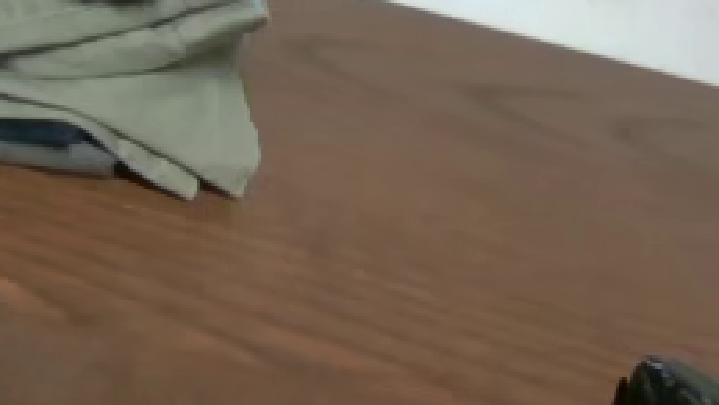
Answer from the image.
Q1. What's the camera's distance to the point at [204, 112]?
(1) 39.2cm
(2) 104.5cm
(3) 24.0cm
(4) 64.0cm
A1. 1

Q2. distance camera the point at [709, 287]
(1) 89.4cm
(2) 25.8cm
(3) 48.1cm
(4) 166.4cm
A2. 3

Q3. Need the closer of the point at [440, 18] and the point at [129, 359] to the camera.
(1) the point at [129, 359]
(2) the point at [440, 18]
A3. 1

